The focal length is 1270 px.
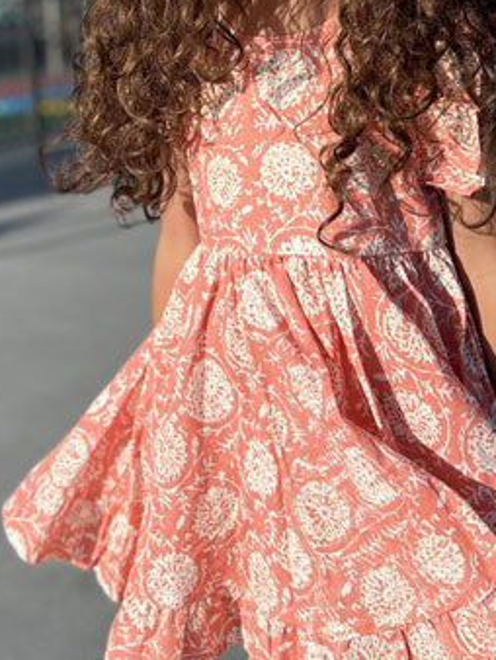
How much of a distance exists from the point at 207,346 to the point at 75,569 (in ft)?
5.50

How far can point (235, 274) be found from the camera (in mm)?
1547

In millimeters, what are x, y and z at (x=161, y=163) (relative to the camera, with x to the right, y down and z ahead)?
(-115, -221, 1677)

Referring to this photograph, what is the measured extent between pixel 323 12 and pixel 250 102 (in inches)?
5.6

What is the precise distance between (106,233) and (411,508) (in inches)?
206

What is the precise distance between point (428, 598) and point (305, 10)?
0.70 m

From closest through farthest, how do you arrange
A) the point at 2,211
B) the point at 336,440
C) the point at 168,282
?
the point at 336,440, the point at 168,282, the point at 2,211

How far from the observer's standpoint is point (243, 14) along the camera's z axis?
1.57m

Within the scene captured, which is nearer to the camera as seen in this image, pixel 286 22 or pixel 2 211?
pixel 286 22

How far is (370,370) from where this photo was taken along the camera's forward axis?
146cm

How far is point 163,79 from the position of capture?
158 cm

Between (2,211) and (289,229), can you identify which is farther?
(2,211)

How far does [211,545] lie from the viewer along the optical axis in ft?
5.34

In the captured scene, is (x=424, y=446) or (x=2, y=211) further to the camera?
(x=2, y=211)

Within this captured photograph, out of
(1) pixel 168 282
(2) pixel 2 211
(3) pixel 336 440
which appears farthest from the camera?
(2) pixel 2 211

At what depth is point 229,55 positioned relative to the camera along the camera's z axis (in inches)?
59.9

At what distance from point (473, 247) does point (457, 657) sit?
47 cm

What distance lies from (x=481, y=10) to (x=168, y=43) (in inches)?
15.2

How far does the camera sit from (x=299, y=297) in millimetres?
1489

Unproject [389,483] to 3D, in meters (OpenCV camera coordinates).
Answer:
(0.16, 0.17, 1.41)

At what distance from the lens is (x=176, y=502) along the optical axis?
1596 mm

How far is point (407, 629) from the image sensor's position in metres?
1.42

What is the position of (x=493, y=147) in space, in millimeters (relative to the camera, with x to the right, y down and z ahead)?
(282, -210, 1445)
